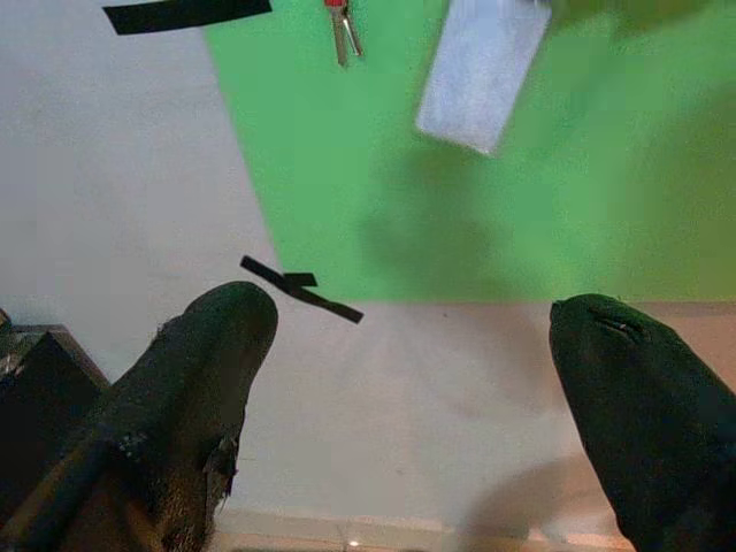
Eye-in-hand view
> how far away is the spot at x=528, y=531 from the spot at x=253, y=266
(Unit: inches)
That's roughly 23.5in.
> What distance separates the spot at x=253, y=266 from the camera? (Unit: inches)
The spot at x=253, y=266 sits about 17.1in away.
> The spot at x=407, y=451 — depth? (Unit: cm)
It's about 60.5cm away.
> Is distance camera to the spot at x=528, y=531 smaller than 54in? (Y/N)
Y
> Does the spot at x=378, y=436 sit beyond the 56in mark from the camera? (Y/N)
N
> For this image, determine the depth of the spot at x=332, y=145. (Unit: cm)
Depth: 34.3cm.
